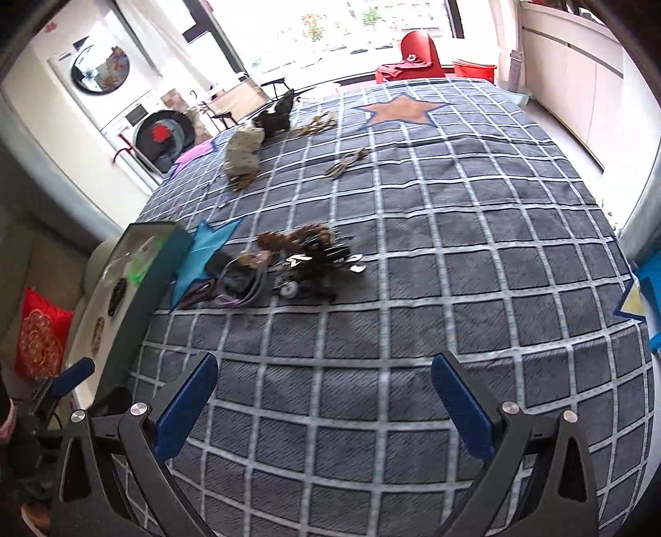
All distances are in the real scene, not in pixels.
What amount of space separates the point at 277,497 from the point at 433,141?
0.354m

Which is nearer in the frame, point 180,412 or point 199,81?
point 180,412

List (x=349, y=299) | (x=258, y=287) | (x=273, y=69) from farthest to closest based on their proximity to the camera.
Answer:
(x=273, y=69)
(x=258, y=287)
(x=349, y=299)

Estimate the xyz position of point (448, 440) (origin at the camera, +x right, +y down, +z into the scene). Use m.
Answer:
(0.070, 0.089, 0.110)

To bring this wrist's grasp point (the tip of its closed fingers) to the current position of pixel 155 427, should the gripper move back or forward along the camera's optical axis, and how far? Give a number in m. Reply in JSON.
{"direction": "back", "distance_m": 0.072}

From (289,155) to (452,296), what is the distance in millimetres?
274

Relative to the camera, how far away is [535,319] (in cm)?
12.2

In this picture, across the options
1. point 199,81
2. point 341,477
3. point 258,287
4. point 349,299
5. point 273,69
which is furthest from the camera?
point 273,69

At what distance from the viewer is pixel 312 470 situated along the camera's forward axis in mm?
125

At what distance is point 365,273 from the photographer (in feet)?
0.601

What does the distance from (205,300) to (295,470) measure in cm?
17.2

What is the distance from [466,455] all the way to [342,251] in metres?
0.160

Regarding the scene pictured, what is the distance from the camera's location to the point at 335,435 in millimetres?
134

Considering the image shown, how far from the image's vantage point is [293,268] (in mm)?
200

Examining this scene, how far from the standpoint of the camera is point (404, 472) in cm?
10.9

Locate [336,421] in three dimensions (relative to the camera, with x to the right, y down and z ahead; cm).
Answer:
(0.8, 8.4, 13.8)

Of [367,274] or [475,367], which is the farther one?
[367,274]

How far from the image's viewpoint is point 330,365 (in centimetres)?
15.8

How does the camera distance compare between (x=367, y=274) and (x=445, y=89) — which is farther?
(x=445, y=89)

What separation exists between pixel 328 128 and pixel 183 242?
0.838 feet

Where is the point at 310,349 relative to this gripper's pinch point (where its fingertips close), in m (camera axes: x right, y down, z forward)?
(-0.009, 0.009, 0.039)

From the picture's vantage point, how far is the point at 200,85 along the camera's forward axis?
1.397 metres

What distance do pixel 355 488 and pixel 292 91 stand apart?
1.593 feet

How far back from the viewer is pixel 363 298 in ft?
0.571

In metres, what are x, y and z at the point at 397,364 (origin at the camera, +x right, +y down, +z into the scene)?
(0.045, 0.049, 0.144)

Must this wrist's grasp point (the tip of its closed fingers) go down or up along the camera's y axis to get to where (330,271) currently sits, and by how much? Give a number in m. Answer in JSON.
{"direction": "up", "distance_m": 0.045}

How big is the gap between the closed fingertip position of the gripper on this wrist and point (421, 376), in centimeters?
6.0
